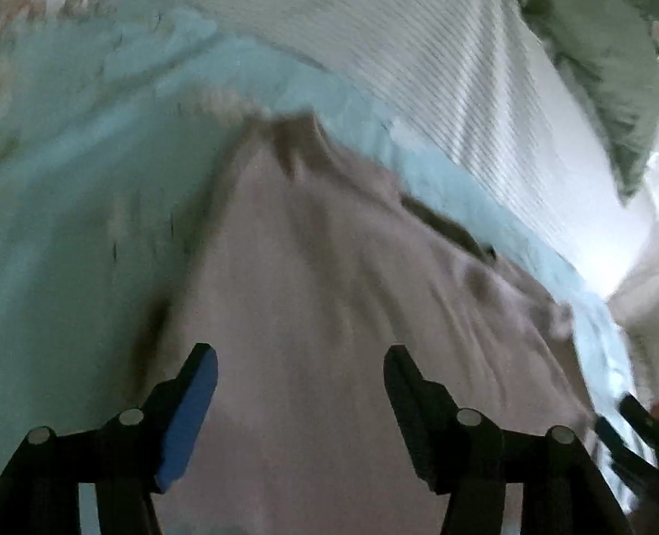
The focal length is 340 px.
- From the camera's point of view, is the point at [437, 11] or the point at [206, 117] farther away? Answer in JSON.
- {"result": "point at [437, 11]"}
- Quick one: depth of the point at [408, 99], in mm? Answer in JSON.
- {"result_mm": 438}
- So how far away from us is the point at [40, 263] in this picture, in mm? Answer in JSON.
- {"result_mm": 145}
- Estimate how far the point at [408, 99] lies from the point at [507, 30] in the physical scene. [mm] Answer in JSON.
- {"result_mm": 196}
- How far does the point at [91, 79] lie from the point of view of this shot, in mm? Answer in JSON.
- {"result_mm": 220}
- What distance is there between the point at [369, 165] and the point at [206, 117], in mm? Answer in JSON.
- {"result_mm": 173}
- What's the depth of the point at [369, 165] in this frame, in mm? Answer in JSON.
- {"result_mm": 350}
